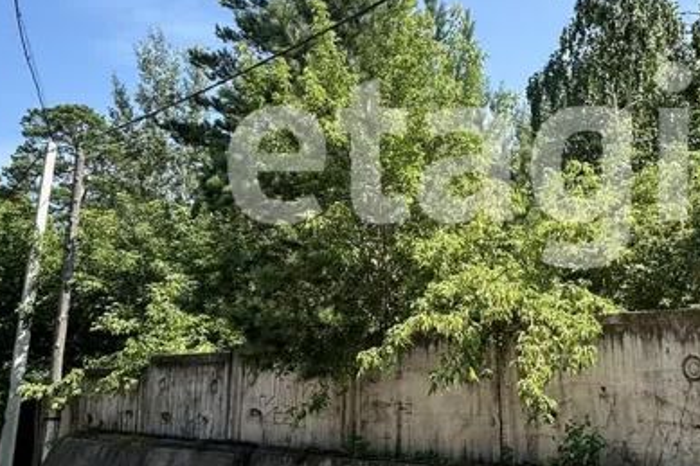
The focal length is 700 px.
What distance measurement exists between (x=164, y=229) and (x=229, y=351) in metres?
4.35

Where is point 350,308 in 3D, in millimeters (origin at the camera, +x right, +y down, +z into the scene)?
(59, 726, 7290)

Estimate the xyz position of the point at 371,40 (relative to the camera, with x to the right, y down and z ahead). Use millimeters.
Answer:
(287, -2235, 7982)

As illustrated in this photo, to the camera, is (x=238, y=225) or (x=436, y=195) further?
(x=238, y=225)

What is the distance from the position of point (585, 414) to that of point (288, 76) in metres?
4.70

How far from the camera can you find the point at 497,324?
247 inches

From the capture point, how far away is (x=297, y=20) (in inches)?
621

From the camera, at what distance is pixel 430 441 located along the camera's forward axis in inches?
290

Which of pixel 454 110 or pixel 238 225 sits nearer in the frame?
pixel 454 110

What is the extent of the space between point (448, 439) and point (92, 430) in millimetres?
8522

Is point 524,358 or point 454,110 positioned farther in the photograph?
point 454,110

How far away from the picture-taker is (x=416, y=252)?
6.50 metres

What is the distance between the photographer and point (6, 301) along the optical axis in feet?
48.0

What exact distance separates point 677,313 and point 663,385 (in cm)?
59

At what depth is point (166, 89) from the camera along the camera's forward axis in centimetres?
2586

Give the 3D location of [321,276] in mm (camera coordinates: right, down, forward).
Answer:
(-231, 402, 7358)

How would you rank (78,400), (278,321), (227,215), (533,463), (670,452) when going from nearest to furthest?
(670,452)
(533,463)
(278,321)
(227,215)
(78,400)

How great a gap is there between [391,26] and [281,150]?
6.01ft

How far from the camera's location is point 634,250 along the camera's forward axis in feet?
23.6

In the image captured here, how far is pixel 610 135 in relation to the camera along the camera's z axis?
1268 cm

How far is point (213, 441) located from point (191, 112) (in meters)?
11.1

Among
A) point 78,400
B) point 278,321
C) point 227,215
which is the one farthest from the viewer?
point 78,400

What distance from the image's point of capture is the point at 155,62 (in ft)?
85.9
